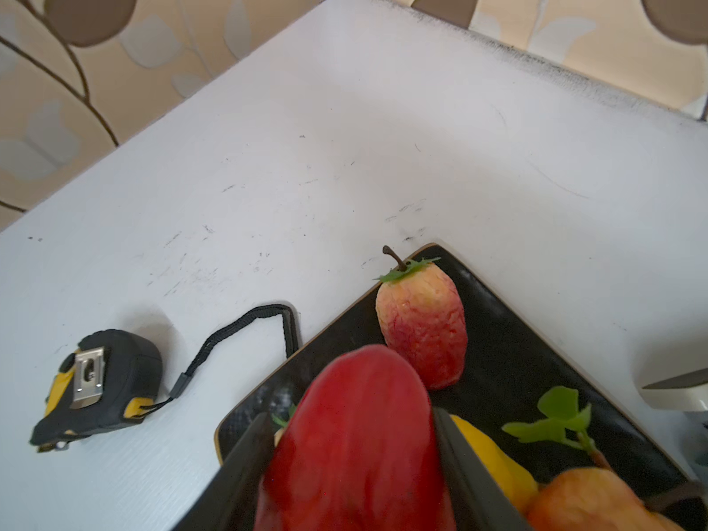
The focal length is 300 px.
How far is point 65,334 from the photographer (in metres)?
0.242

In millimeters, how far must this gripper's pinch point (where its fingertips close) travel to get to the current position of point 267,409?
115

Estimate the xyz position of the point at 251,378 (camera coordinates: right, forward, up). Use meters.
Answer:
(-0.075, 0.219, -0.077)

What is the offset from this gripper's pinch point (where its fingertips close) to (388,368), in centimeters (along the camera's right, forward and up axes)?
(1.3, -0.3, 1.8)

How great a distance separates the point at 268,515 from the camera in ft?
0.202

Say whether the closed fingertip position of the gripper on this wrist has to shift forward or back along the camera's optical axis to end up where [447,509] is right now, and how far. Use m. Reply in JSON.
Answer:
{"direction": "back", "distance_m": 0.035}

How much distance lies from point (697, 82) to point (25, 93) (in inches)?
26.85

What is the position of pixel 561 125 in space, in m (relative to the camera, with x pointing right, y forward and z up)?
(0.209, 0.299, 0.132)

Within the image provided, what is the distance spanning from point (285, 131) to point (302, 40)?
0.159 meters

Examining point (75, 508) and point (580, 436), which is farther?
point (75, 508)

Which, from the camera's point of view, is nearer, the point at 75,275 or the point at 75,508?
the point at 75,508

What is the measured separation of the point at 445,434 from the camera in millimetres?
79

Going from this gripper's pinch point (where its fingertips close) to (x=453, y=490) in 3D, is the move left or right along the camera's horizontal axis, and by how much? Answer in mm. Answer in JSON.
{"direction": "right", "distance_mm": 24}

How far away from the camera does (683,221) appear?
248 millimetres

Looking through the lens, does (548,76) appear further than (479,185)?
Yes

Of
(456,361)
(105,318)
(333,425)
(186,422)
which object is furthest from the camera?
(105,318)

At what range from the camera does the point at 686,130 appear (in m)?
0.287

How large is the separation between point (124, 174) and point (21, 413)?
213mm

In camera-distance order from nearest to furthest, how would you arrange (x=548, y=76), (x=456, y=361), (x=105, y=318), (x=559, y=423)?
(x=559, y=423), (x=456, y=361), (x=105, y=318), (x=548, y=76)

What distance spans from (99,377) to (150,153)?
0.230 m

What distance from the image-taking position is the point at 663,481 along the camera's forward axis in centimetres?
16.5

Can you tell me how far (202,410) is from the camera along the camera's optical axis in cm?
21.3

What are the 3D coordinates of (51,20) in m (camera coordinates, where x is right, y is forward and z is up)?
(-0.300, 0.285, 0.228)

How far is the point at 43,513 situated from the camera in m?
0.194

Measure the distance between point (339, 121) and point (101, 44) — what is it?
279mm

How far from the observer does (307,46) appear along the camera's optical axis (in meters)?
0.382

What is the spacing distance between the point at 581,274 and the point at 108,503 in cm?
36.6
